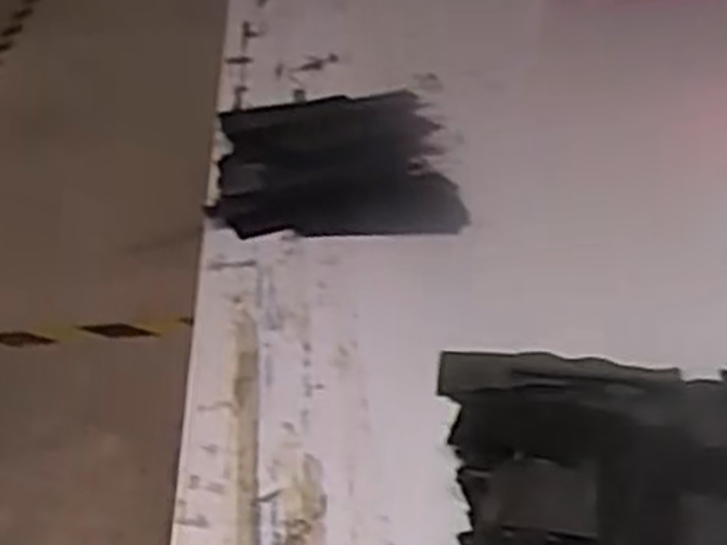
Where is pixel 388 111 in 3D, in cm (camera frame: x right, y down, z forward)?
(2.8, -17.9, 118.9)

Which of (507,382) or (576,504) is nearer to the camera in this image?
(576,504)

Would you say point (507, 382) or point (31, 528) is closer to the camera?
point (507, 382)

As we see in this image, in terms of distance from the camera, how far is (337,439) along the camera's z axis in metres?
0.717

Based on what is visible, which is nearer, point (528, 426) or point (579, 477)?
point (579, 477)

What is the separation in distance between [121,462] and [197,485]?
1.462 meters

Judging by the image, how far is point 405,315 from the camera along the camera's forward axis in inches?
33.52

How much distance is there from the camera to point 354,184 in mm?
1016

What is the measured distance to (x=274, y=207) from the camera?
982 millimetres

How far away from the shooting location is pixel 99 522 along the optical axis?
1.927 m

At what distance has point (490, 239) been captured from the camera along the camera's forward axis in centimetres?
132.5

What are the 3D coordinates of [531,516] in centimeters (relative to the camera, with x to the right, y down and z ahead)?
(8.8, 12.9, 55.5)

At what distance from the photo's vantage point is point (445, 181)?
3.470ft

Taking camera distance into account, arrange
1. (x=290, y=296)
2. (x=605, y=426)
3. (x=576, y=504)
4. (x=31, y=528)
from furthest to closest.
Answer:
(x=31, y=528) → (x=290, y=296) → (x=605, y=426) → (x=576, y=504)

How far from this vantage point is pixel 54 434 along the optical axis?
2.163 m

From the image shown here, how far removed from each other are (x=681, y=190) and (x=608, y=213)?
0.268 feet

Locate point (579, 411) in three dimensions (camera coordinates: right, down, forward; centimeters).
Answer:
(13.1, 8.5, 64.2)

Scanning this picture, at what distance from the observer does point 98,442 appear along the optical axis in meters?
2.158

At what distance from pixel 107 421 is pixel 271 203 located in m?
1.325

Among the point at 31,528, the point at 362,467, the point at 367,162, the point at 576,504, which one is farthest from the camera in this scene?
the point at 31,528

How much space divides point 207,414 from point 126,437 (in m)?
1.454

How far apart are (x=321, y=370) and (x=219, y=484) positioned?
0.136m

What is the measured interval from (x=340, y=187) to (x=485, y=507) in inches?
19.21
